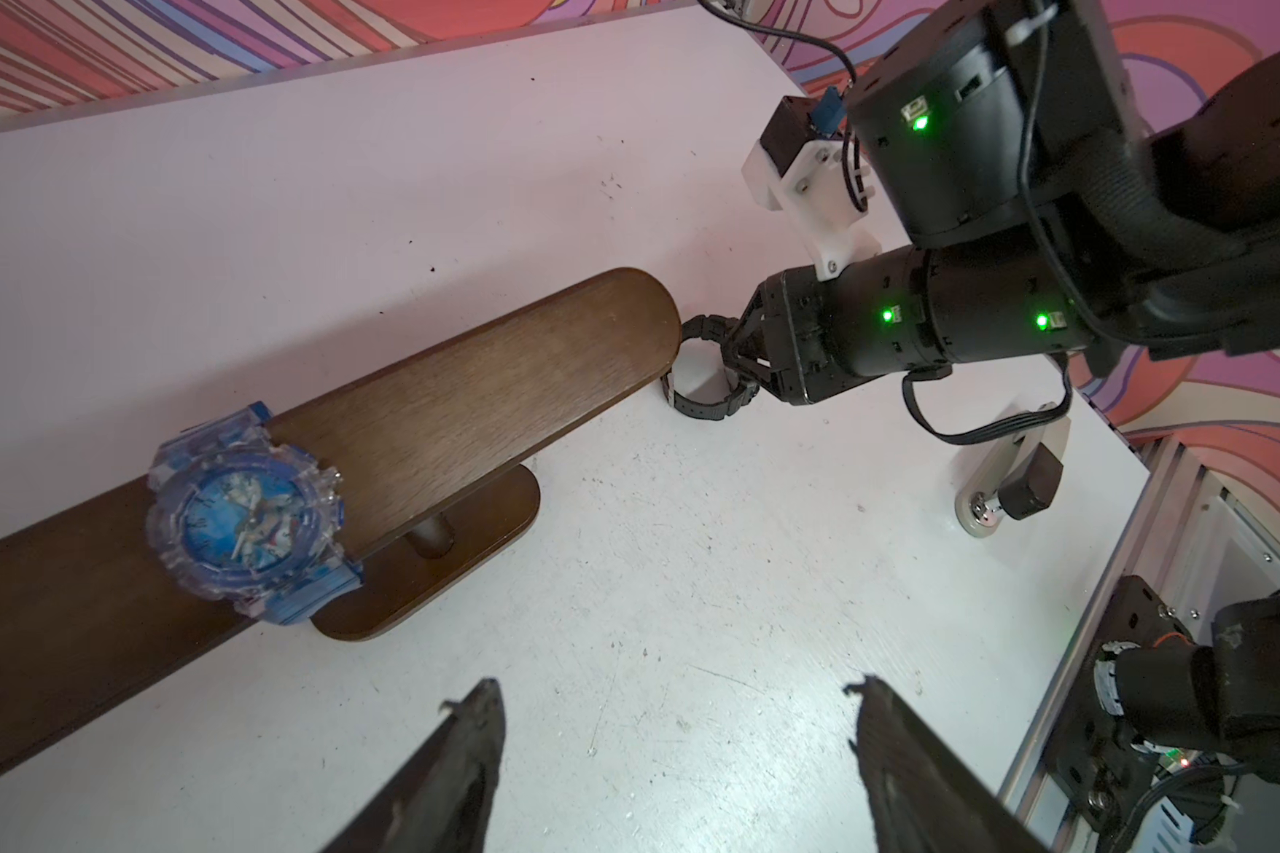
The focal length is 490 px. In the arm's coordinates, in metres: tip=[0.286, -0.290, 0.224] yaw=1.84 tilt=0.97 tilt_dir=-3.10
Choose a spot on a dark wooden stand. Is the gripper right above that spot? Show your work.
Dark wooden stand: at (458, 387)
Going straight down, the gripper lands at: (561, 698)
Error right in the image: about -0.059 m
Error up in the image: about 0.088 m
Image right, in the arm's axes = (cos(yaw), sin(yaw)) = (cos(1.84), sin(1.84)) = (-0.266, 0.964)
Image up, in the arm's axes = (-sin(yaw), cos(yaw)) = (-0.964, -0.266)
Move = error right * image right + error up * image up = -0.059 * (-0.266, 0.964) + 0.088 * (-0.964, -0.266) = (-0.069, -0.080) m
Target = tip + move = (0.286, -0.290) + (-0.069, -0.080) = (0.217, -0.370) m
Length of the move = sqrt((-0.069)^2 + (-0.080)^2) = 0.106 m
Lined up (within 0.02 m)? 0.106 >= 0.02, so no
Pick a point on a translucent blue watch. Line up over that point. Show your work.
Translucent blue watch: at (251, 523)
Going straight down, the gripper lands at: (561, 698)
Error right in the image: about -0.099 m
Error up in the image: about 0.039 m
Image right, in the arm's axes = (cos(yaw), sin(yaw)) = (cos(1.84), sin(1.84)) = (-0.266, 0.964)
Image up, in the arm's axes = (-sin(yaw), cos(yaw)) = (-0.964, -0.266)
Move = error right * image right + error up * image up = -0.099 * (-0.266, 0.964) + 0.039 * (-0.964, -0.266) = (-0.011, -0.106) m
Target = tip + move = (0.286, -0.290) + (-0.011, -0.106) = (0.275, -0.396) m
Length of the move = sqrt((-0.011)^2 + (-0.106)^2) = 0.107 m
Lined up before the move (within 0.02 m)? 0.107 >= 0.02, so no
